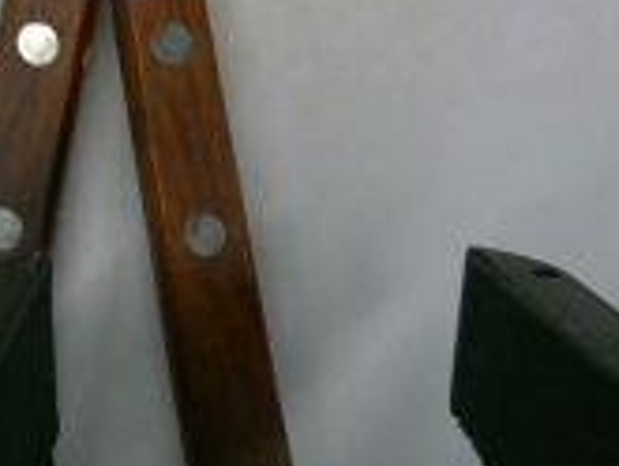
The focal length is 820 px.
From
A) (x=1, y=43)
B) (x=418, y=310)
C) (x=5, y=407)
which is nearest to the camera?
(x=5, y=407)

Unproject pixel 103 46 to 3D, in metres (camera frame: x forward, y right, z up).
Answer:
(0.123, -0.032, 0.029)

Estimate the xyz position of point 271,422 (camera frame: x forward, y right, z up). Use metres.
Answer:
(0.119, -0.006, -0.028)

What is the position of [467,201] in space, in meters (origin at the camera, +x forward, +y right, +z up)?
(0.136, 0.025, 0.005)

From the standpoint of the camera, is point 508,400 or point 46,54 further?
point 46,54

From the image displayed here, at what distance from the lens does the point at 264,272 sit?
0.128 m

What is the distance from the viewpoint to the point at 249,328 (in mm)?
118

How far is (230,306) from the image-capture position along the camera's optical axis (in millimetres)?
117

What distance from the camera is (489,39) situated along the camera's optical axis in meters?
0.137

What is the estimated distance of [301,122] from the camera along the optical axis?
0.426 feet

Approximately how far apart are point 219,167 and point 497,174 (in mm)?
47

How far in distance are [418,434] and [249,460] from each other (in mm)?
30

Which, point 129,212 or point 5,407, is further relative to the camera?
point 129,212

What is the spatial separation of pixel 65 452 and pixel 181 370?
0.024 metres

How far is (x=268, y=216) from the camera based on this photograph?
5.06 inches

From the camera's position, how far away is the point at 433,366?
134 millimetres

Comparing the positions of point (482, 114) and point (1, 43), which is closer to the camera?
point (1, 43)

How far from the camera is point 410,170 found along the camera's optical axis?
0.438 ft

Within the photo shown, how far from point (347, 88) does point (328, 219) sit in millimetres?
21

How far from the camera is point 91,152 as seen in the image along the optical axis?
12.3 cm

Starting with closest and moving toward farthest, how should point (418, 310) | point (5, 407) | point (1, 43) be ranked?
point (5, 407), point (1, 43), point (418, 310)

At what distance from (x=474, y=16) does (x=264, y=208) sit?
4.6 centimetres
